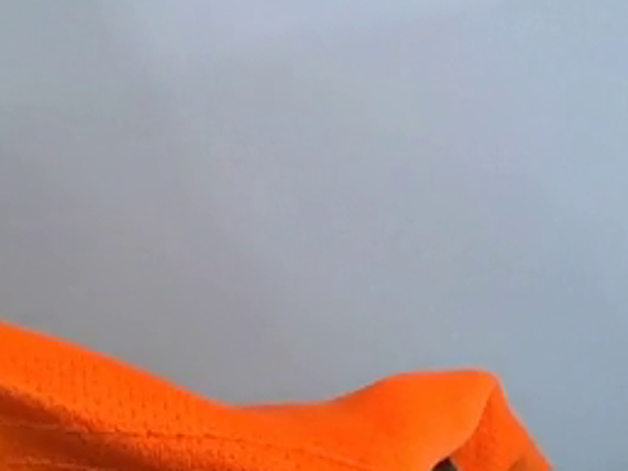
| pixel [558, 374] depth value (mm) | 765 |
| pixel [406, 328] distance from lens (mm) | 785 |
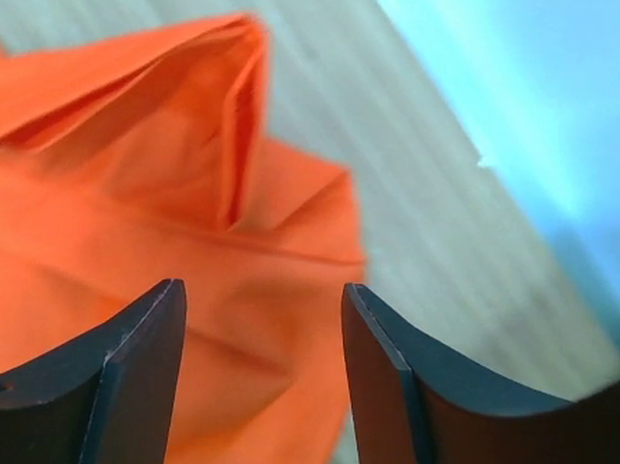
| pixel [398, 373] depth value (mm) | 87 |
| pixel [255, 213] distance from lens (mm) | 218 |
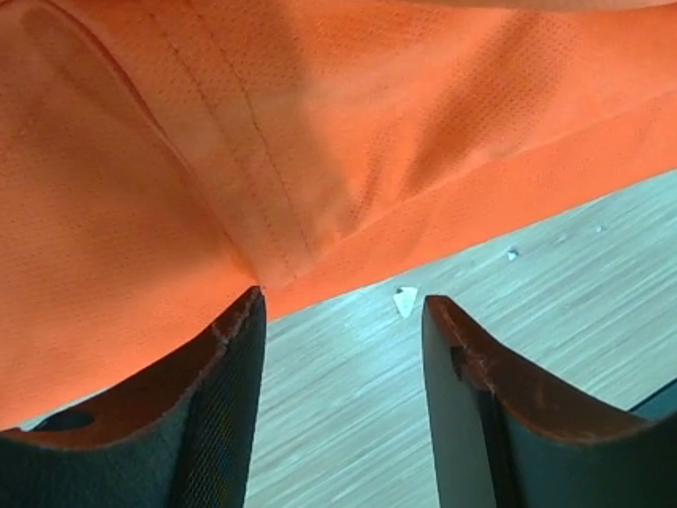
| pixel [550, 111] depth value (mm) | 159 |
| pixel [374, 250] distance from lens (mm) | 192 |
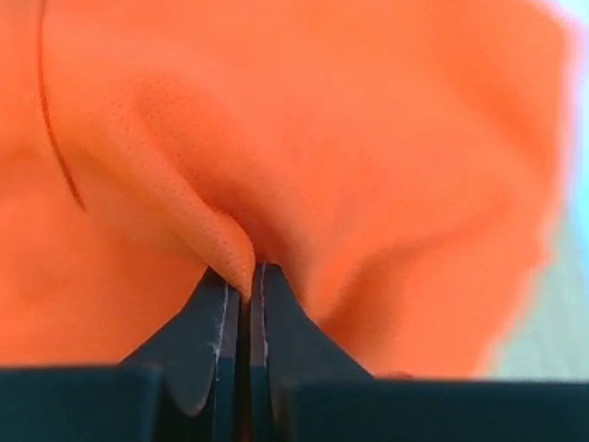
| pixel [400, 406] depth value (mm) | 35 |
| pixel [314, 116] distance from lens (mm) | 172 |
